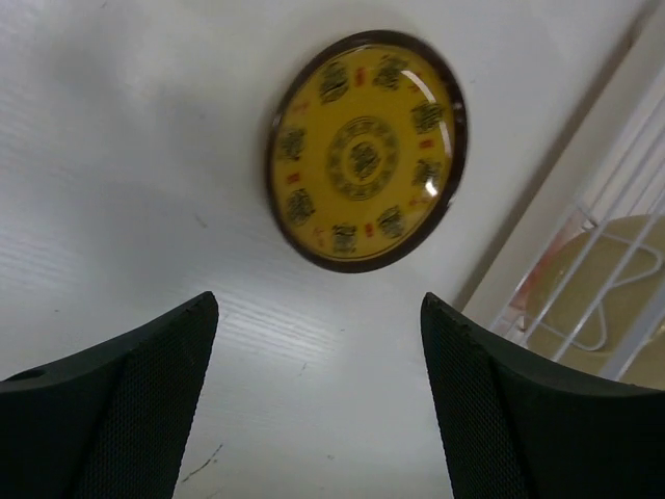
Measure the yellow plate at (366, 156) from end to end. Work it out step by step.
Real size ~ 14.8 cm
Edge pixels: (339, 270), (394, 32)
Size in pixels = sqrt((394 - 339)**2 + (270 - 32)**2) = 244 px
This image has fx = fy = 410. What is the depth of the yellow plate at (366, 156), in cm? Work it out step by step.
Depth = focal length * real size / size in pixels = 410 * 14.8 / 244 = 24.9 cm
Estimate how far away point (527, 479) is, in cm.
7.0
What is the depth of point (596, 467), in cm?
5.4
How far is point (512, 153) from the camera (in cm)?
33.6
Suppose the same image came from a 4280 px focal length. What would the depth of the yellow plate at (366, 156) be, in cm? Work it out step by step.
Depth = focal length * real size / size in pixels = 4280 * 14.8 / 244 = 259.6 cm
